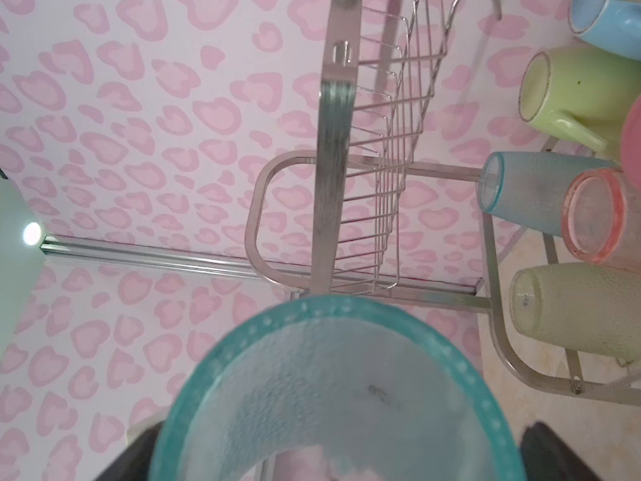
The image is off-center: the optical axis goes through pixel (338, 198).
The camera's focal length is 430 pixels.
<question>Relative to the point where the closed fingertips meet, find the position of the pale blue tumbler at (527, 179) along the camera axes x right, y down, z forward. Give the answer in millimeters.</question>
<answer>[175, -76, 300]</answer>
